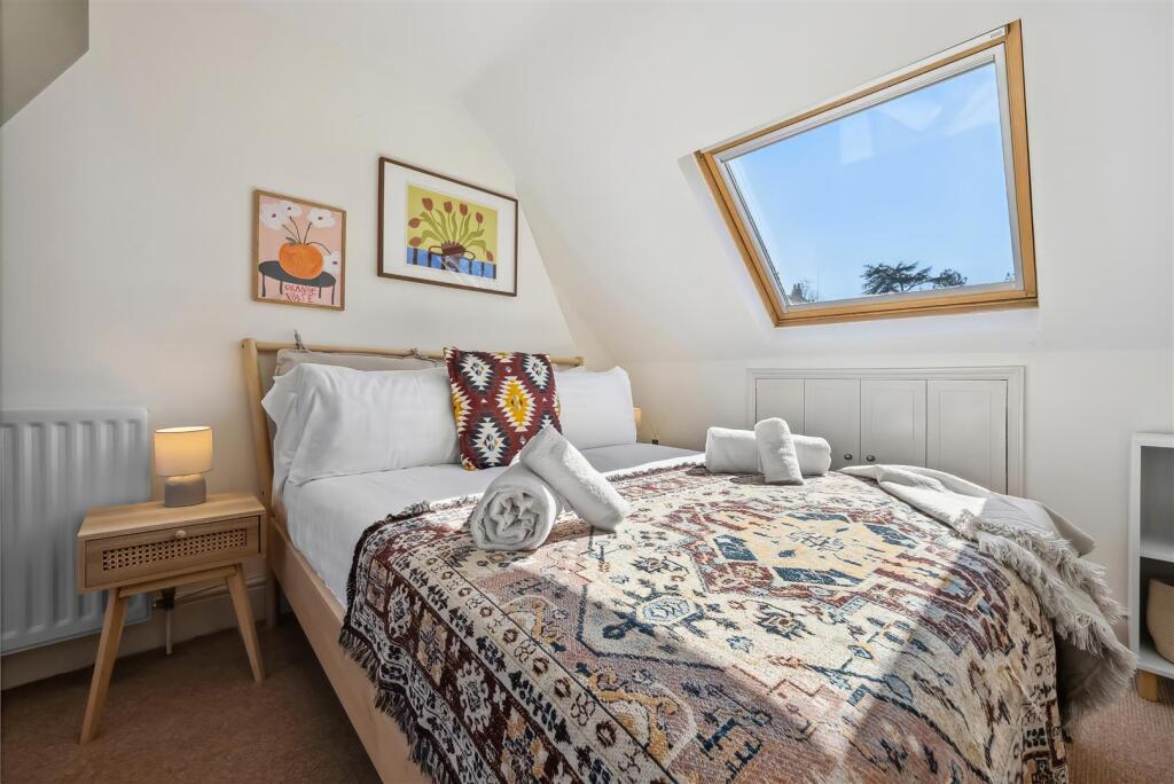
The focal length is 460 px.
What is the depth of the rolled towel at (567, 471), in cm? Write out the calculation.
Opposite edges: (530, 439), (621, 522)
Real size ≈ 24.4 cm
Apparent size = √((621 - 530)² + (522 - 439)²) = 123 px
Distance from the camera = focal length × real size / apparent size = 460 × 24.4 / 123 = 91.3 cm
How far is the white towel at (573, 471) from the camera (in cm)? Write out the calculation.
Opposite edges: (531, 439), (621, 522)
Real size ≈ 24.3 cm
Apparent size = √((621 - 531)² + (522 - 439)²) = 122 px
Distance from the camera = focal length × real size / apparent size = 460 × 24.3 / 122 = 91.6 cm
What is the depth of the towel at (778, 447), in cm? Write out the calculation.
Opposite edges: (768, 418), (784, 484)
Real size ≈ 20.1 cm
Apparent size = √((784 - 768)² + (484 - 418)²) = 68 px
Distance from the camera = focal length × real size / apparent size = 460 × 20.1 / 68 = 136.0 cm
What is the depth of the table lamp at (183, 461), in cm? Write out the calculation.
Opposite edges: (184, 426), (184, 507)
Real size ≈ 25.8 cm
Apparent size = 507 - 426 = 81 px
Distance from the camera = focal length × real size / apparent size = 460 × 25.8 / 81 = 146.5 cm
